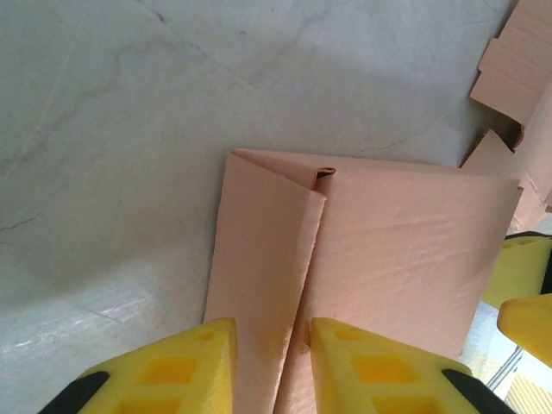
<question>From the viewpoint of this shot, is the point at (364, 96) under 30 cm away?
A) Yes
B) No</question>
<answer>A</answer>
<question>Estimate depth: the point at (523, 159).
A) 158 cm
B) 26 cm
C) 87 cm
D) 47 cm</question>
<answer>B</answer>
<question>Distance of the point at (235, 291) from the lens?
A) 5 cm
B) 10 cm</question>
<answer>B</answer>
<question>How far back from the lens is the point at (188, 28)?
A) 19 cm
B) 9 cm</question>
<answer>B</answer>
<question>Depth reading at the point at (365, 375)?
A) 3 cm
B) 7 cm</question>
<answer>B</answer>
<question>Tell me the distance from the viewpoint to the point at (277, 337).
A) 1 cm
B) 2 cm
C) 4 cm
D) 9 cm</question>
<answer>D</answer>
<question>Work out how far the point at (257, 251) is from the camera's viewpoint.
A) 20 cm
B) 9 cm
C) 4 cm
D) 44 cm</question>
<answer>B</answer>
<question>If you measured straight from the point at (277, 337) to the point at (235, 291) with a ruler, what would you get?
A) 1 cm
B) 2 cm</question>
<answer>B</answer>
